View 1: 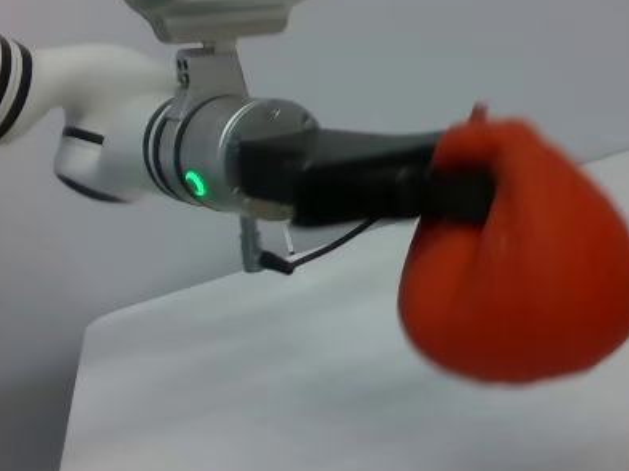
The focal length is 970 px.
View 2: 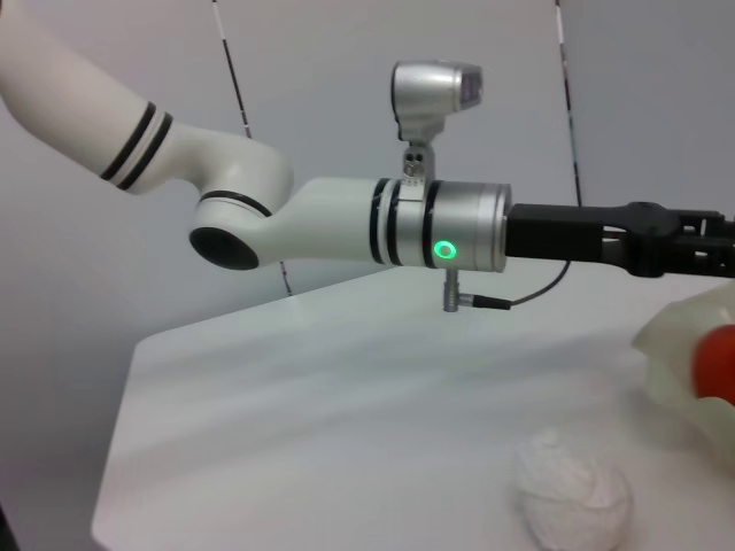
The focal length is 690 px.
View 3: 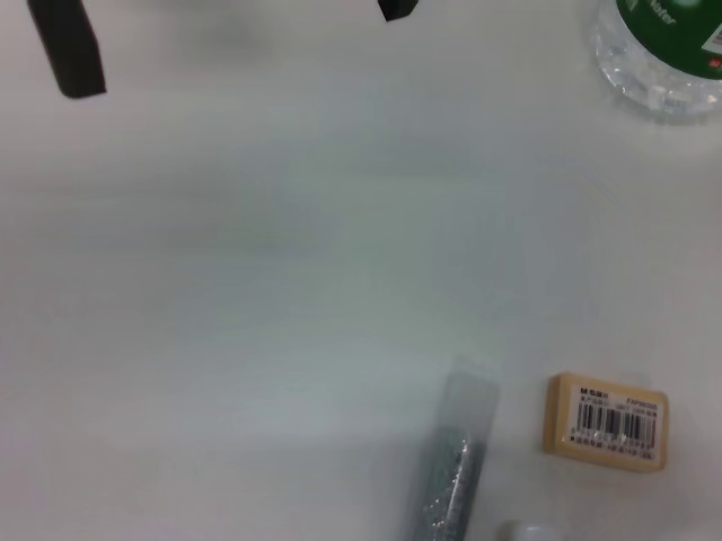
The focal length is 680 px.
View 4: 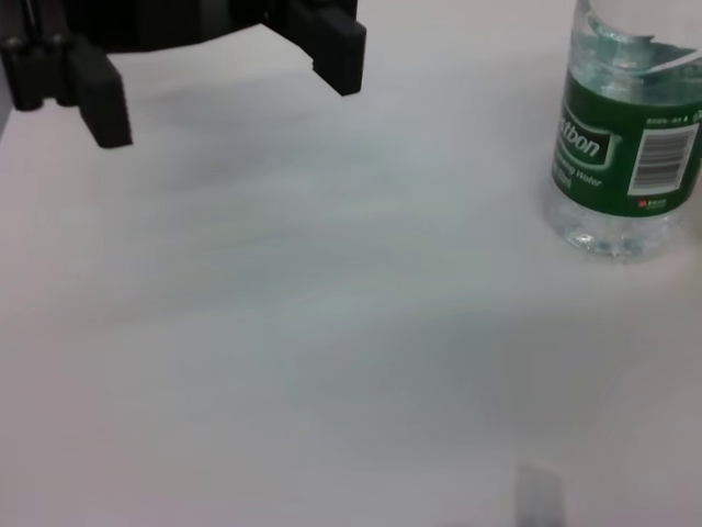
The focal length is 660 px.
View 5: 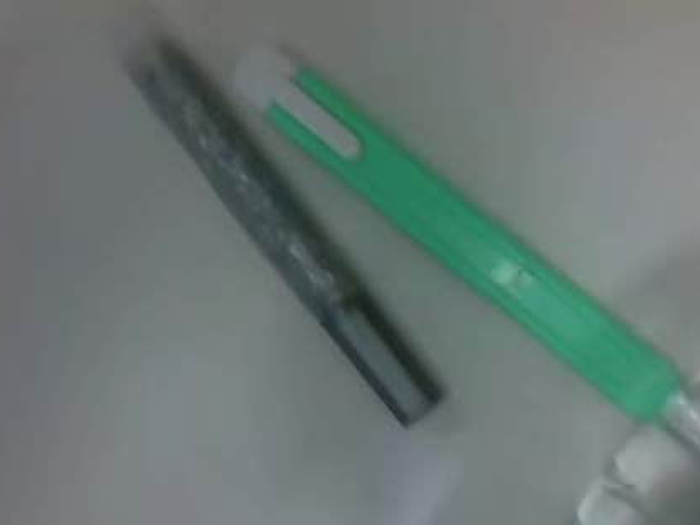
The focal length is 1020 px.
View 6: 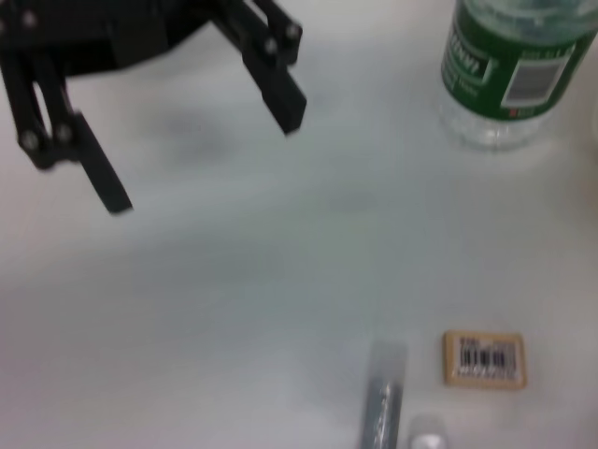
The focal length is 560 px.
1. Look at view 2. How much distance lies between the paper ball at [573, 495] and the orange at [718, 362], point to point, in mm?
126 mm
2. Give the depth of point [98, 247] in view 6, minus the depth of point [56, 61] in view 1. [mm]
-256 mm
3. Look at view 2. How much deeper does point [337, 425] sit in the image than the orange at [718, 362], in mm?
111 mm
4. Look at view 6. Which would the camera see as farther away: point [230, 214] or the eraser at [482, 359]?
point [230, 214]
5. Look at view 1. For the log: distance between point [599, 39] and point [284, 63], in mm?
292 mm
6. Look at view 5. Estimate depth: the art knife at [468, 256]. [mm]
228 mm
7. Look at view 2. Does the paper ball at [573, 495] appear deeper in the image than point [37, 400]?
nope
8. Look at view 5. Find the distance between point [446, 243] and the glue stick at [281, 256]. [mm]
39 mm
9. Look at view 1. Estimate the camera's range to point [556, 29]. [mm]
870 mm
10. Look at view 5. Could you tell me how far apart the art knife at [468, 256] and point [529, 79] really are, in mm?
42 mm
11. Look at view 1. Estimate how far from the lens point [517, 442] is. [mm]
481 mm
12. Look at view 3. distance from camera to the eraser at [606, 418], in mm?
187 mm
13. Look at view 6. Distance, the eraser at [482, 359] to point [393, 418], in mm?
43 mm
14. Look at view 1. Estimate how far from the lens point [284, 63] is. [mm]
849 mm
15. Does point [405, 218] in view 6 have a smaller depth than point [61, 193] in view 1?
yep
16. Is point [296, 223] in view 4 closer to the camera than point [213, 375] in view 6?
nope
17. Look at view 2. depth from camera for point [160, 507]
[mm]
475 mm
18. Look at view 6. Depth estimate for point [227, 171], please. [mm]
288 mm
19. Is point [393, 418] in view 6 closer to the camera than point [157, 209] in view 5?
yep
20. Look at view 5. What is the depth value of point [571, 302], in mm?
220 mm
